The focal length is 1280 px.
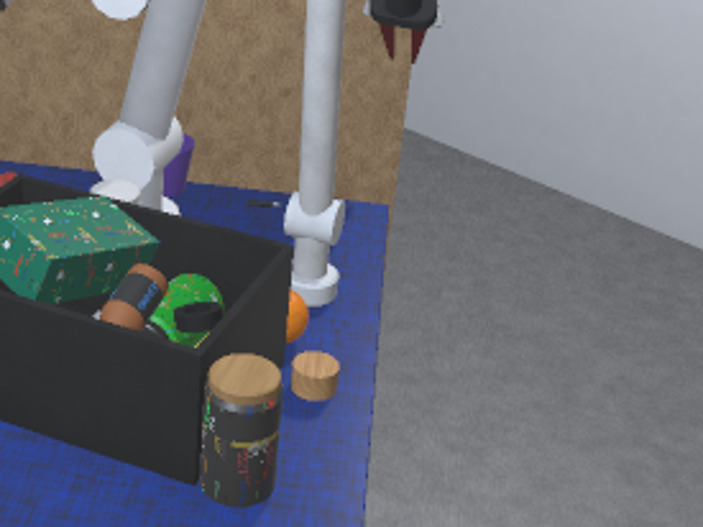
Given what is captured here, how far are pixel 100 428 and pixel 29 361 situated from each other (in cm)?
10.7

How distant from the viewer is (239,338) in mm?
1408

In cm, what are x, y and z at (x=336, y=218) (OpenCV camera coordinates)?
(-2.1, -5.8, 167.4)

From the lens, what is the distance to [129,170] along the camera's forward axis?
1.755m

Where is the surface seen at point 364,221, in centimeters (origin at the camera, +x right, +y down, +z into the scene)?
(1.9, -6.4, 195.5)

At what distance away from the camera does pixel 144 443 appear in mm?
1386

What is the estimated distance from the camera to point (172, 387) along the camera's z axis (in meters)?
1.336

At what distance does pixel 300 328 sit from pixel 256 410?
32.5cm

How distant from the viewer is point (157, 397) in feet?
4.428

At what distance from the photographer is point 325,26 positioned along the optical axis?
1.504m

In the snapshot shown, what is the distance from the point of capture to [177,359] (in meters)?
1.316

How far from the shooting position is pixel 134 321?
138.3cm

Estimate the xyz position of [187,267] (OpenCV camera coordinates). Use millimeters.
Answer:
(-202, 5, 1574)

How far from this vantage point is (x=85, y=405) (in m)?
1.391
